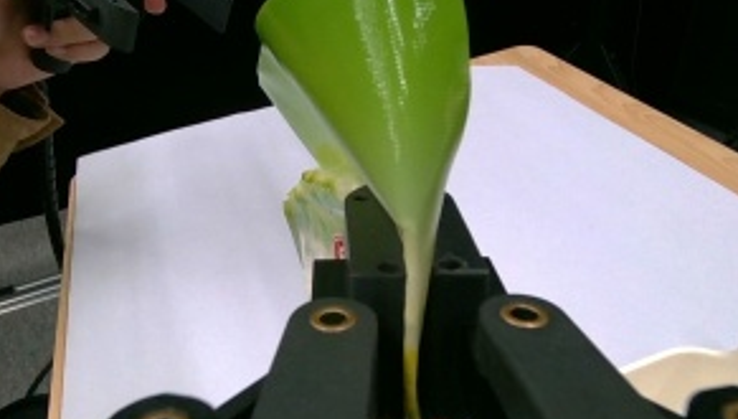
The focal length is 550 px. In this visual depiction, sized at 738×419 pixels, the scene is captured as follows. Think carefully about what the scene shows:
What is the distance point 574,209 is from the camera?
1.445 feet

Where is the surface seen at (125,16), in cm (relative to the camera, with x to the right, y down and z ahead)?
(-11.7, -9.3, 25.6)

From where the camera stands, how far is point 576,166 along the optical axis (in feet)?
1.59

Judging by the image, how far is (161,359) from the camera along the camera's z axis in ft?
1.19

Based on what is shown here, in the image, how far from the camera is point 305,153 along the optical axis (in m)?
0.54

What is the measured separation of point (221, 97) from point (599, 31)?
1046 millimetres

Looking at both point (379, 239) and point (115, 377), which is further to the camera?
point (115, 377)

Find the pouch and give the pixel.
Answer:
[381,74]

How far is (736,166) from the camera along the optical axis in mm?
490

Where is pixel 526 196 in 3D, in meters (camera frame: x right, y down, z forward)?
(0.129, -0.011, 0.459)

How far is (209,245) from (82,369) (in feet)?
0.43

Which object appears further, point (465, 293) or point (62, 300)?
point (62, 300)

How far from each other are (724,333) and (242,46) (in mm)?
1208

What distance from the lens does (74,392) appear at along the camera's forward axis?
0.35m

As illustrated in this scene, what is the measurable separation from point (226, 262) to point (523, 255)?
225mm

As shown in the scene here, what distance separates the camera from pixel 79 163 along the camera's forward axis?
56.8 cm

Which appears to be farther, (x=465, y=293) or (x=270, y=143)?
(x=270, y=143)

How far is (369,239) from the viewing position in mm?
90
